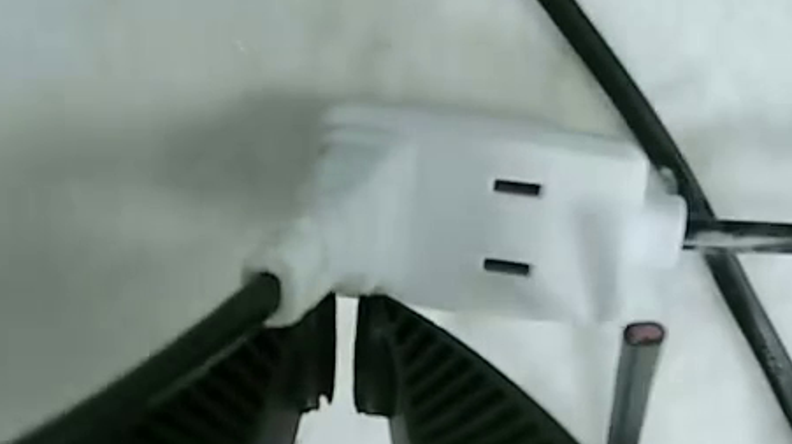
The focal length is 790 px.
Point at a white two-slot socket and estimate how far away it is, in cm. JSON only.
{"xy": [489, 222], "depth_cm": 12.9}
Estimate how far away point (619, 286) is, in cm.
12.9
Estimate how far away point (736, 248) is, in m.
0.14
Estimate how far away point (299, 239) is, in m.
0.12
